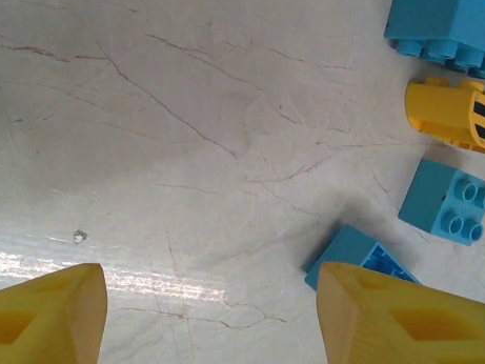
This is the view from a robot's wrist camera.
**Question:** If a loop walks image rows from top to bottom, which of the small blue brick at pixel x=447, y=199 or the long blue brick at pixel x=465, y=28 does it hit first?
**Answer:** The long blue brick

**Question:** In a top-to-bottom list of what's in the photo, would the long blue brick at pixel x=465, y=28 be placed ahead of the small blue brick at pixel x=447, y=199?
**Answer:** Yes

